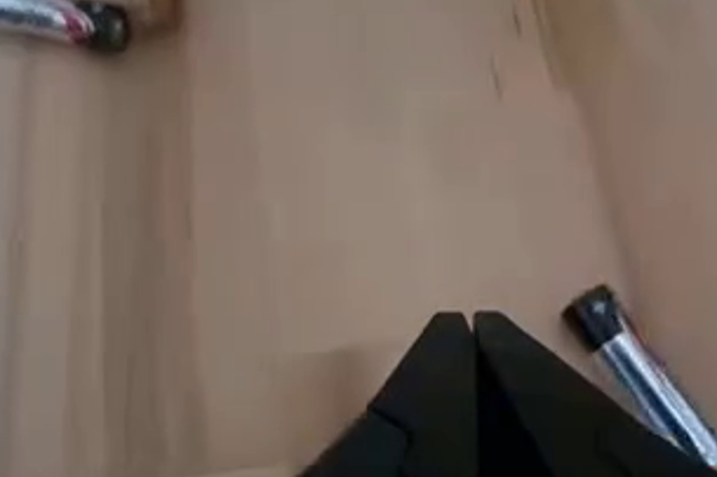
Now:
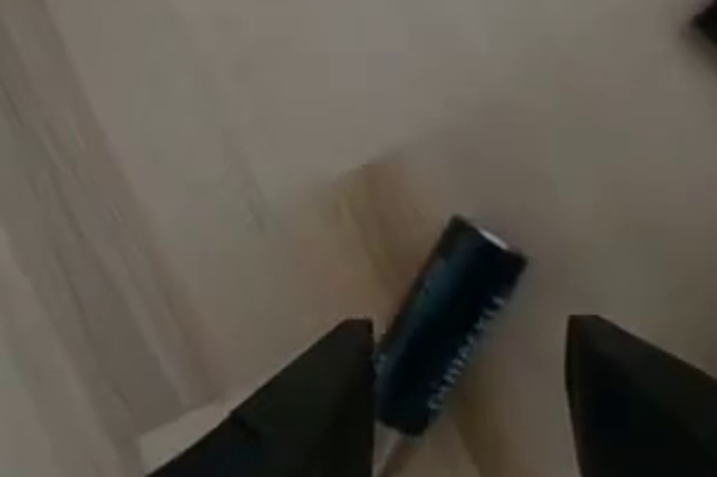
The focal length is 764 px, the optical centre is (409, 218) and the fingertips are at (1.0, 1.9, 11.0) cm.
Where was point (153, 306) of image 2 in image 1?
[181, 400]
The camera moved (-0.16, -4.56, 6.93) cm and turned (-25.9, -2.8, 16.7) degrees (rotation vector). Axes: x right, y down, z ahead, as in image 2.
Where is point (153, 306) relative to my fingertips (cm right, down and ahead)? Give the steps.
Match in image 1: (181, 400)
Lens distortion: small
With the camera's turn undone = (181, 400) rotated by (25.9, 2.8, -16.7) degrees = (235, 105)
Disparity in y = 105 - 306 = -201 px
Pixels from centre = 105 - 218 = -113 px
Depth = (focal length · move down - pixels from centre · move ahead) / disparity = (764 · (-4.56) - (-113) · 6.93) / (-201) = (-3483.84 - (-783.09)) / (-201) = -2700.75 / (-201) = 13.4 cm
Right of the camera = (x - centre x) · depth / focal length = (153 - 409) · 13.4 / 764 = -4.5 cm
Down from the camera = (y - centre y) · depth / focal length = (306 - 218) · 13.4 / 764 = 1.5 cm
Offset = (right, down, depth) - fingertips = (-4.5, 1.5, 13.4) - (1.0, 1.9, 11.0) = (-5.5, -0.4, 2.4) cm
If I closed now, would that point be between the fingertips? no
